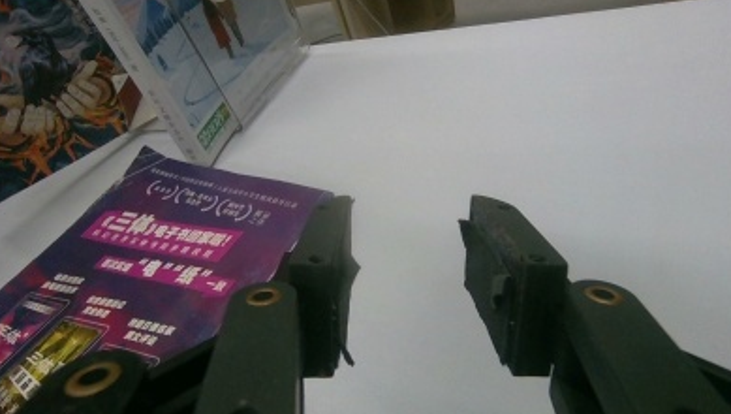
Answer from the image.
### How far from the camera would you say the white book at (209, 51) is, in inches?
12.3 inches

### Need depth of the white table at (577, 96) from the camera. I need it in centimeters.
25.5 centimeters

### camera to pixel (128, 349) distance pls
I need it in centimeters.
20.6 centimeters

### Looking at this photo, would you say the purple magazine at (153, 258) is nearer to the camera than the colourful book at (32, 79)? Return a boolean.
true

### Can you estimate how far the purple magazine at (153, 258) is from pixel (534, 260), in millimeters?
239 millimeters

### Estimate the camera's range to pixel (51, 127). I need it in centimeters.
35.1 centimeters

